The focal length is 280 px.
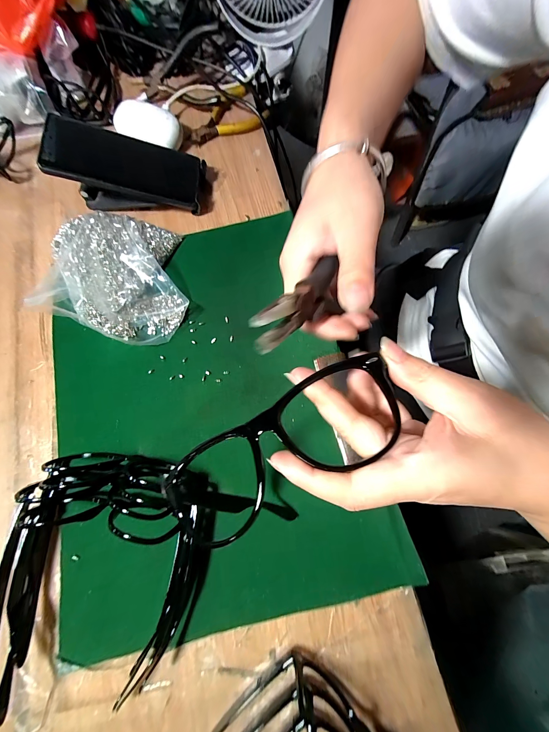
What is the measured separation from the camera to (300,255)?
0.553ft

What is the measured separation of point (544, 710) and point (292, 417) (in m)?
0.55

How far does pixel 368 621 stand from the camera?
0.24 meters

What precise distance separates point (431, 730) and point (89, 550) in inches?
13.10

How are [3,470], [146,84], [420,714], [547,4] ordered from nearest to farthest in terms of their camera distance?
1. [547,4]
2. [420,714]
3. [3,470]
4. [146,84]

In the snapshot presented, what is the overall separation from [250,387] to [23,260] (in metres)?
0.34

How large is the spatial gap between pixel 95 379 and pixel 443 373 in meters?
0.33

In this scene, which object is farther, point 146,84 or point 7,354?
point 146,84

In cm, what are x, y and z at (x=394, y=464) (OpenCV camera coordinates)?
(5.3, 4.4, 12.0)

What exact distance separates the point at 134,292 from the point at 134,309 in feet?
0.06

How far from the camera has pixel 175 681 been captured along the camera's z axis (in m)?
0.23

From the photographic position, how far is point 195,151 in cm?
39.6

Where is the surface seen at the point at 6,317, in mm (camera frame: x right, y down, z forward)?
(-323, -57, 333)

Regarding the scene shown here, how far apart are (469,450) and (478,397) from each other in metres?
0.03

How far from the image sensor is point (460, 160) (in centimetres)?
90.6

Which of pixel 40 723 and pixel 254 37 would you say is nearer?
pixel 40 723

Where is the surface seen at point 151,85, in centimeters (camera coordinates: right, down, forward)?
(-17.6, -40.0, 40.5)

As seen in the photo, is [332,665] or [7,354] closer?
[332,665]

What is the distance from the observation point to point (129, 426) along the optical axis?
0.954 feet

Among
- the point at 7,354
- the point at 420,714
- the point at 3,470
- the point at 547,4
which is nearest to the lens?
the point at 547,4

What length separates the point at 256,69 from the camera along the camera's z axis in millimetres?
419

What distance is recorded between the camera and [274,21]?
43.4cm

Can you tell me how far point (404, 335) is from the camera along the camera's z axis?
0.34 metres
